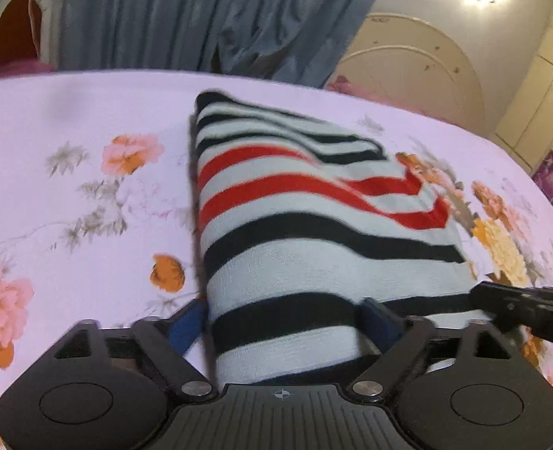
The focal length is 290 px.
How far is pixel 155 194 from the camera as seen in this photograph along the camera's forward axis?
0.665ft

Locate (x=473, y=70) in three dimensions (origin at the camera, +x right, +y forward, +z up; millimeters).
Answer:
(1397, 1510, 1121)

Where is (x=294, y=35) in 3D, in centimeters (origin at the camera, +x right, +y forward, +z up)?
(7.3, 107.6, 82.9)

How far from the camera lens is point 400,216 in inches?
8.26

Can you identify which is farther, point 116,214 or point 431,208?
point 431,208

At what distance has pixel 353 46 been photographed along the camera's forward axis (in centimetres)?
133.2

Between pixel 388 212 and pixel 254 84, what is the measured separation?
0.295 m

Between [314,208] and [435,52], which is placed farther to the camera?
[435,52]

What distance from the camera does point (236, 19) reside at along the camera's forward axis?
1062 mm

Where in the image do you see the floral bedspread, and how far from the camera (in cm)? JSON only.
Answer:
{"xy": [68, 120], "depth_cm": 22.8}

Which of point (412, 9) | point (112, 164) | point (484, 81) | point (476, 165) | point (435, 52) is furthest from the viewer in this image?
point (484, 81)

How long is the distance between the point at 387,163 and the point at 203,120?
17.2 centimetres

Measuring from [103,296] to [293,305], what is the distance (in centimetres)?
9.8

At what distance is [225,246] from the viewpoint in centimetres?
14.7

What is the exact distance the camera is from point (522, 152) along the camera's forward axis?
68.24 inches

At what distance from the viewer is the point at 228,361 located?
0.356ft

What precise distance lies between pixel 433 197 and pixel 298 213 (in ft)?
0.520

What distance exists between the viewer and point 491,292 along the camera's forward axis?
0.170m
